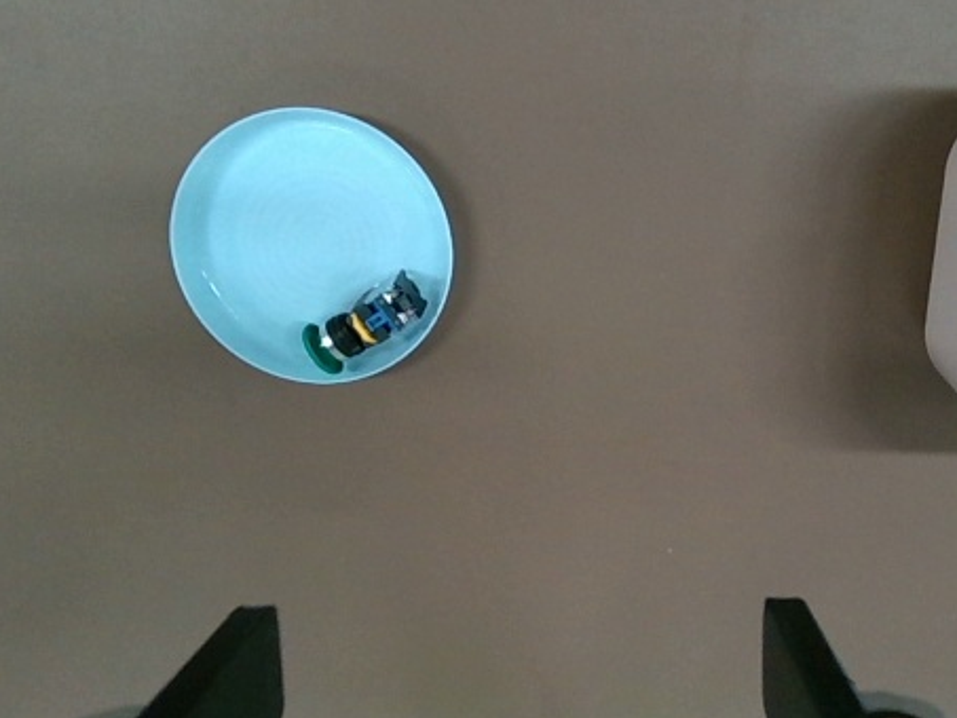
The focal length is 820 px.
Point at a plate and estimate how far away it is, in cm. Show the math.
Pixel: (275, 227)
Endpoints: (170, 247), (453, 247)
Apparent span = 453 − 170 = 283 px
Physical span ≈ 18.6 cm
Depth = focal length × physical span / apparent span = 820 × 18.6 / 283 = 53.9 cm
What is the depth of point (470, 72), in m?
0.52
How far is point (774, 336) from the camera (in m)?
0.57
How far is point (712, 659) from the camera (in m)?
0.65
